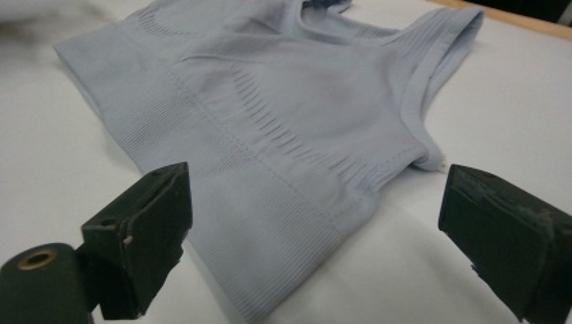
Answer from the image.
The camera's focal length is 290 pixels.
### Depth reading at the surface at (228, 258)? No need to be exact. Say it as you would aloud.
fourteen centimetres

### Judging by depth only, is the surface at (34, 250) nearer to the viewer than the surface at (362, 182)?
yes

### i need the depth for the surface at (389, 57)
No need to be exact. Say it as you would aloud.
twenty-six centimetres

### Let me know the depth of the surface at (320, 182). No need to be exact. Say it as you would aloud.
sixteen centimetres

### How far is the surface at (320, 182) to the surface at (479, 135)? No need to be exact. Say it as you would aloud.
thirteen centimetres

### How much distance separates the camera from the surface at (479, 135)? No need to be exact. Say it as you would aloud.
twenty centimetres

### what is distance of the surface at (96, 131) to the camera
No need to be exact. Say it as you would aloud.
twenty-two centimetres

